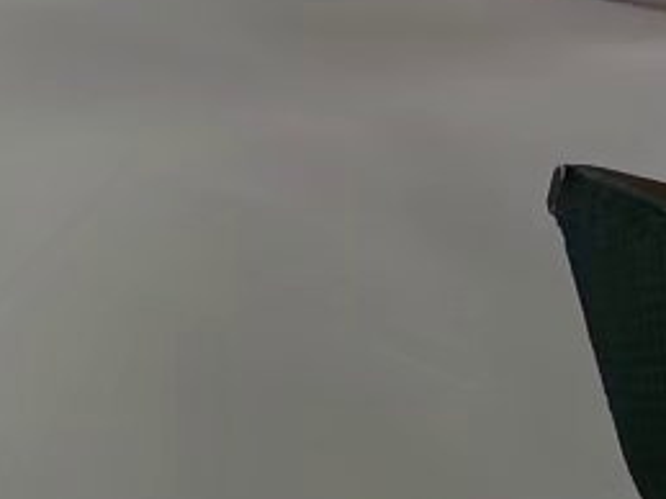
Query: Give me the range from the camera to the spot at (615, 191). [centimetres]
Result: 9.9 centimetres.
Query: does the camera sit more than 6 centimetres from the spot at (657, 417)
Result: Yep.
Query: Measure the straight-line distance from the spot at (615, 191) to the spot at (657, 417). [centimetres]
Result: 2.1 centimetres.
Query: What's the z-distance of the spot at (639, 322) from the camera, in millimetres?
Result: 95 millimetres.
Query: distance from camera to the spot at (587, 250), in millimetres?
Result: 104 millimetres.
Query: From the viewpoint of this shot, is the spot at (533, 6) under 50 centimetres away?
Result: Yep.
